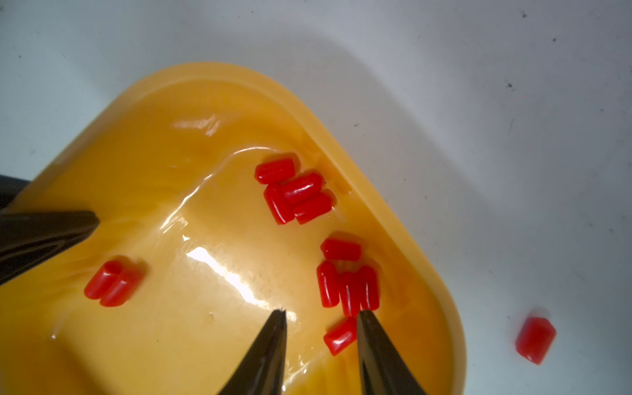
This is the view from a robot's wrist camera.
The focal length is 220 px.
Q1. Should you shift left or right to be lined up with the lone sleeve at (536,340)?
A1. Right.

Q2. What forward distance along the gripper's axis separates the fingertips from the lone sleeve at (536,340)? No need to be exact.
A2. The lone sleeve at (536,340) is 0.02 m ahead.

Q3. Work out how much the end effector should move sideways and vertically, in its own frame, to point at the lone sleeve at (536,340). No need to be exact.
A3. Move 0.13 m to the right and 0.04 m down.

